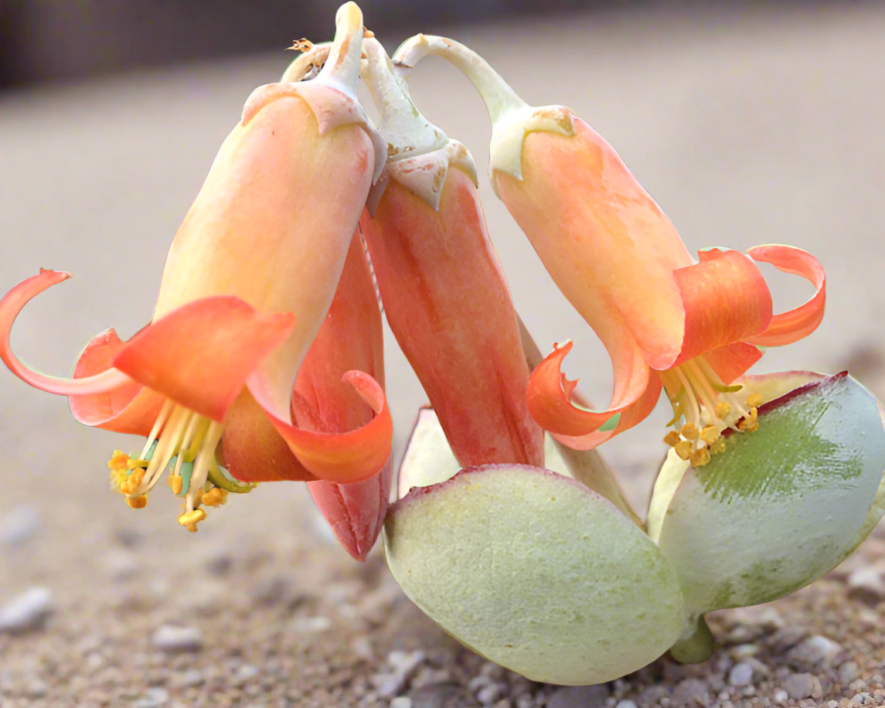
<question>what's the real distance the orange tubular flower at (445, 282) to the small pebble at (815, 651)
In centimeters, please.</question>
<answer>Approx. 5.0 centimeters</answer>
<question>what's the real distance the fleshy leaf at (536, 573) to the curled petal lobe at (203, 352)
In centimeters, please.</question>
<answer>Approx. 3.3 centimeters</answer>
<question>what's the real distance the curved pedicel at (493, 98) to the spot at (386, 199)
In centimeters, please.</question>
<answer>Approx. 1.3 centimeters</answer>
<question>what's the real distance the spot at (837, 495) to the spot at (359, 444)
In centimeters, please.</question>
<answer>Approx. 4.1 centimeters</answer>
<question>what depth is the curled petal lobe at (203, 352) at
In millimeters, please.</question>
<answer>Approx. 106 millimeters</answer>
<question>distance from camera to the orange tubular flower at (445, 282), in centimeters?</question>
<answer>Approx. 12.9 centimeters</answer>
